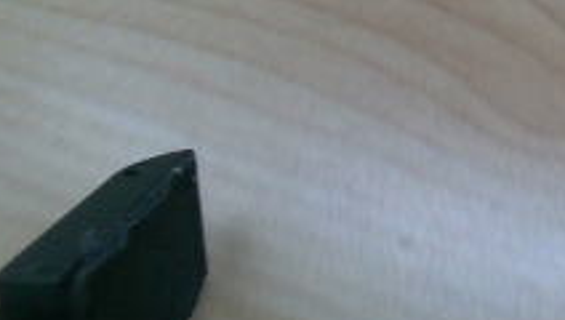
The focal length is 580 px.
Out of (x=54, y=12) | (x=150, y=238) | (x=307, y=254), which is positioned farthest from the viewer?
(x=54, y=12)

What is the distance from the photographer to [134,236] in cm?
7.3

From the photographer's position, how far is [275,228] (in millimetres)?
109

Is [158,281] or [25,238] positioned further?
[25,238]

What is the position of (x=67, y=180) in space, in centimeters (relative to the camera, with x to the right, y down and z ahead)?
(-4.0, 0.4, 12.0)

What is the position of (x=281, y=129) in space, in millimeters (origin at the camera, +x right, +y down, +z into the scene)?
(0, -6, 116)

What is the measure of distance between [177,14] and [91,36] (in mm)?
18

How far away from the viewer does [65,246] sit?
0.228ft

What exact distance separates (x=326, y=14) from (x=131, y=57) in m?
0.042

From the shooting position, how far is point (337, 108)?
0.379 feet

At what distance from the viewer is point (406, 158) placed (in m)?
0.109

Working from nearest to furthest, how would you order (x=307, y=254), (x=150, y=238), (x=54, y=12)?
(x=150, y=238) < (x=307, y=254) < (x=54, y=12)

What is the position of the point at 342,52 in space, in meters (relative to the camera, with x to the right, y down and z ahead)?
(0.013, -0.022, 0.120)

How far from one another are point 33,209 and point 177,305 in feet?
0.158

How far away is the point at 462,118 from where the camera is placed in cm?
11.0

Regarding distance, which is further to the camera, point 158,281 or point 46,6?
point 46,6

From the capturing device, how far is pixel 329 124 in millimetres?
114

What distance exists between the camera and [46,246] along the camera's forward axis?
70 millimetres

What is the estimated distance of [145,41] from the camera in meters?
0.130

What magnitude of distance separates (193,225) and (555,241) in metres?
0.062

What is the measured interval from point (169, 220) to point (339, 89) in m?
0.049

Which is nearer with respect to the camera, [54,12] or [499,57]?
[499,57]
